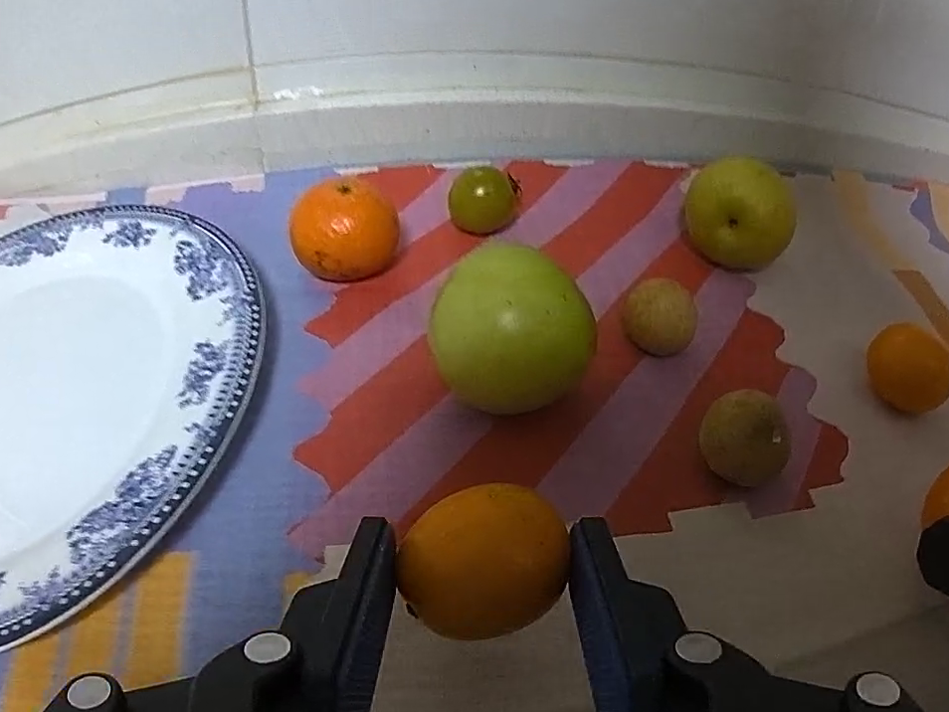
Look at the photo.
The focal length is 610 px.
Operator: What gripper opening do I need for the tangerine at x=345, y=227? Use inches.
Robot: 1.7 in.
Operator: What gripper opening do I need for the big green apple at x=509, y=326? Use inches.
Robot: 1.8 in.
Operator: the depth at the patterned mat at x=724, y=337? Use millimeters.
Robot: 221 mm.
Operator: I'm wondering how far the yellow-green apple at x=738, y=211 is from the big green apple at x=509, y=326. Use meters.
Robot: 0.126 m.
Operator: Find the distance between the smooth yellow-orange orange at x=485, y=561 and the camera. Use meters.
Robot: 0.106 m.
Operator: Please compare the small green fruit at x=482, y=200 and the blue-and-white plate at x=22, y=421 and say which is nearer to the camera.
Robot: The blue-and-white plate.
